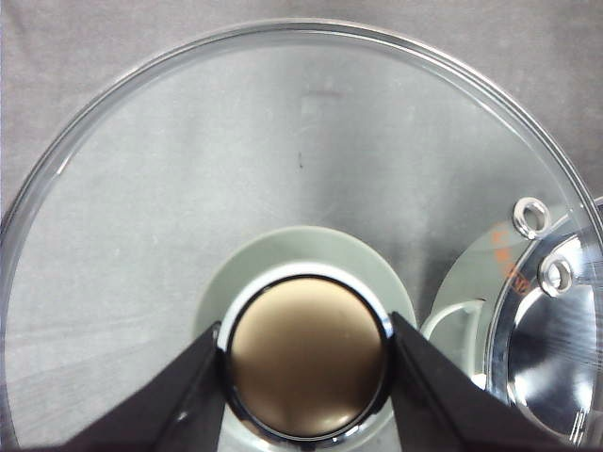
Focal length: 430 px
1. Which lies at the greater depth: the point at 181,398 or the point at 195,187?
point at 195,187
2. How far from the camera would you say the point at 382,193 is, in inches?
16.5
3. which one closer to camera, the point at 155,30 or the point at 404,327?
point at 404,327
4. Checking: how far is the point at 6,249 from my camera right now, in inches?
6.2
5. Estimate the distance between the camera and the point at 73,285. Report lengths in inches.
15.8
